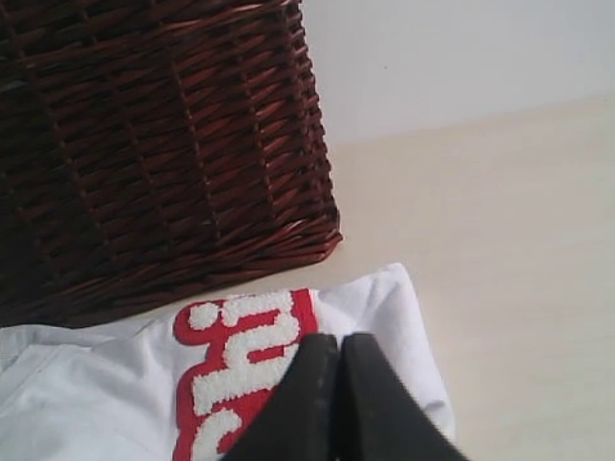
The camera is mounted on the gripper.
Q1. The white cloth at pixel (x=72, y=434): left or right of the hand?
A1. left

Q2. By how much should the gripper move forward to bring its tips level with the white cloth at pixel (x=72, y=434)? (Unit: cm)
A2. 18.3

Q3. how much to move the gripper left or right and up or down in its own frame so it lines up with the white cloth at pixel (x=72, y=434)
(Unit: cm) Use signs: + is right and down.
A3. (-14.2, 16.6)

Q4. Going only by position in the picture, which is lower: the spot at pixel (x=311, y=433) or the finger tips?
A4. the spot at pixel (x=311, y=433)

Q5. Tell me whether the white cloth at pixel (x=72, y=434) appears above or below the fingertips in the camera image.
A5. below

